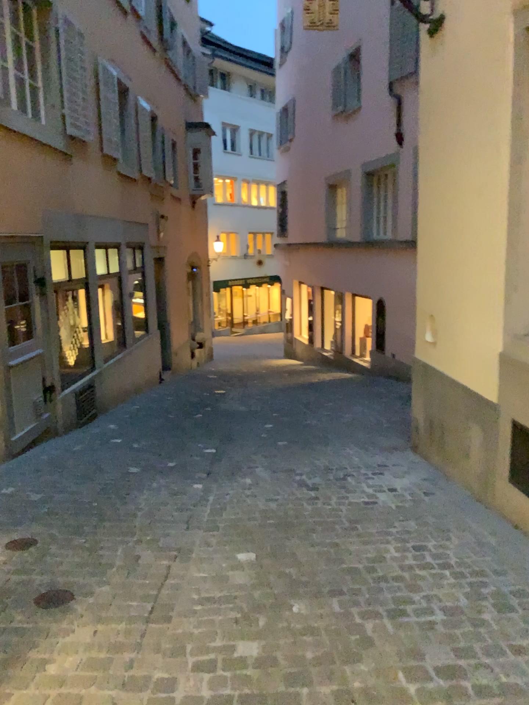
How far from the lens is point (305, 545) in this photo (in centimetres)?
328

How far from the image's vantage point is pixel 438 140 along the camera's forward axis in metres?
4.45

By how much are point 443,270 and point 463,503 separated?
1.75 metres

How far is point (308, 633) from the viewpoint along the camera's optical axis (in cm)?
238

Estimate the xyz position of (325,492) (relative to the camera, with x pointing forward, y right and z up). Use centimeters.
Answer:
(417, 44, -106)

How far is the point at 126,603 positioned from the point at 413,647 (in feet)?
4.25

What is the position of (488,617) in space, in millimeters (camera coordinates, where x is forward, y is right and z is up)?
(2465, 951, -1155)

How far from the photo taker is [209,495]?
422cm

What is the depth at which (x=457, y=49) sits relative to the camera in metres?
3.99

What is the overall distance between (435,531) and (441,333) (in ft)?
5.65

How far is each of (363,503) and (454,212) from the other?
7.10 ft

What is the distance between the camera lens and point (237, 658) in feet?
7.32

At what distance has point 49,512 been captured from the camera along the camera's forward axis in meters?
3.88

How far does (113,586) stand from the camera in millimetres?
2865

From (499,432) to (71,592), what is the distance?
2564 mm

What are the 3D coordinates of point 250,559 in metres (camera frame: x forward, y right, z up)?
(3.14, -0.07, -1.16)

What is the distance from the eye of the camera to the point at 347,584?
280cm
